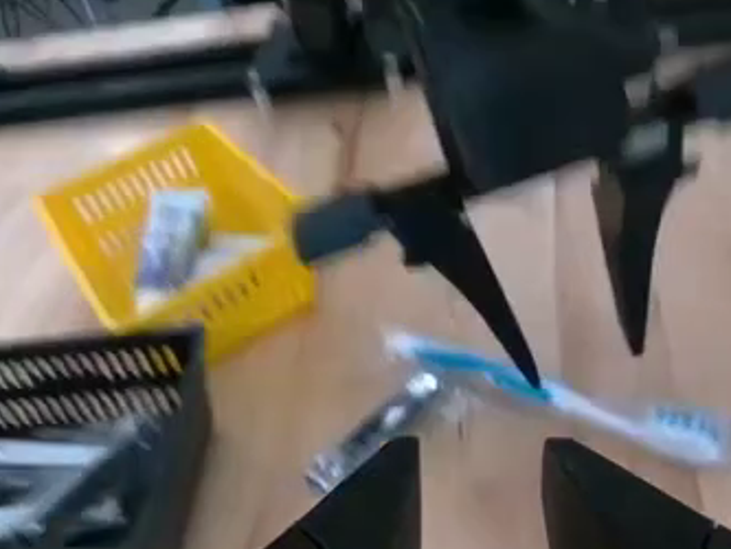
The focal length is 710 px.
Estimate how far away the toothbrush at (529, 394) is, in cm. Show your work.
Physical size ≈ 14.0 cm
Edge pixels: (420, 366), (728, 446)
Apparent size = sqrt((728 - 420)^2 + (446 - 366)^2) = 318 px
Distance = focal length * physical size / apparent size = 710 * 14.0 / 318 = 31.3 cm
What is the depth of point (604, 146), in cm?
19.9
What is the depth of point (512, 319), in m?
0.274
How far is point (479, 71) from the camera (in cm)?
18.8
